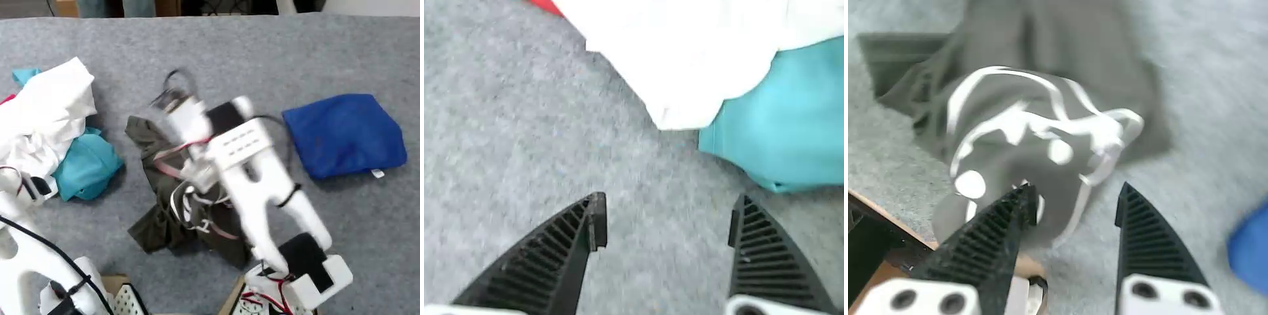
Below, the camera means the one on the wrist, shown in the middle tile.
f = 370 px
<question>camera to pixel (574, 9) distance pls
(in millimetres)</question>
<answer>184 millimetres</answer>
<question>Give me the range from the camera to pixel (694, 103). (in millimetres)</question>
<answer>177 millimetres</answer>
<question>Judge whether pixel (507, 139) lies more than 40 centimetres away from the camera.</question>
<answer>no</answer>
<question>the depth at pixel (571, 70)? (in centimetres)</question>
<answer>19.7 centimetres</answer>
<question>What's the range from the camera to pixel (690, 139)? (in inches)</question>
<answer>8.0 inches</answer>
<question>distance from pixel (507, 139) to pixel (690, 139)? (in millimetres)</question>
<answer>102 millimetres</answer>
